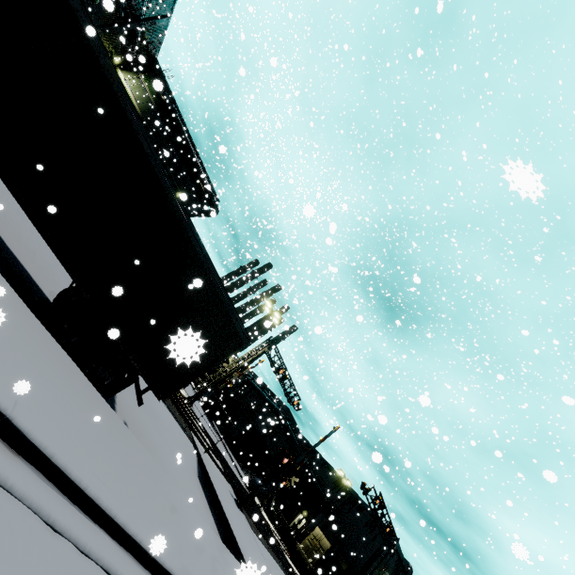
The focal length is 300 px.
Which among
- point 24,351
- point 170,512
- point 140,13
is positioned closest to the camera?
point 24,351

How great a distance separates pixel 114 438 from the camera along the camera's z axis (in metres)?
5.57

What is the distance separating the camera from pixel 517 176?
753 millimetres

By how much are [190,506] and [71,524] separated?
204 inches

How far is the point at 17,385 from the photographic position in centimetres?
343

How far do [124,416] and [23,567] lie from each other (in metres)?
6.67

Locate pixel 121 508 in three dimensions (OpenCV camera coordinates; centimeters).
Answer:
(-233, 311, 420)

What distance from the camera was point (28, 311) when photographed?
526 cm

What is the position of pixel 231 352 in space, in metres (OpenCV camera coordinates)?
(-1.62, 1.87, 8.59)

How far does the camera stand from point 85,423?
480 cm

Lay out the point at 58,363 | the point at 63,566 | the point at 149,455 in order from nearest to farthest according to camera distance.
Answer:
the point at 63,566
the point at 58,363
the point at 149,455

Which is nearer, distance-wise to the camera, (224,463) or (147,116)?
(224,463)

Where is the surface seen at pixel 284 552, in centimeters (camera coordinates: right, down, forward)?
(-31, 2557, 2881)

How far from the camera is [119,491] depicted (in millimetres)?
4548

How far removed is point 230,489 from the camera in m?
17.5

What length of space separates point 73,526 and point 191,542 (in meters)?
3.79

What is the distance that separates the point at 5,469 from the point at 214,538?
707cm

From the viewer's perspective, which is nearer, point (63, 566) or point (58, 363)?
point (63, 566)

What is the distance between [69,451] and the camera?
12.4ft

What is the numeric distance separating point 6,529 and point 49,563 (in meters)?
0.59

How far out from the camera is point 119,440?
18.9ft

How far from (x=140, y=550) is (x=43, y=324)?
185 inches

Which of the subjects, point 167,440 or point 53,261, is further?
point 167,440
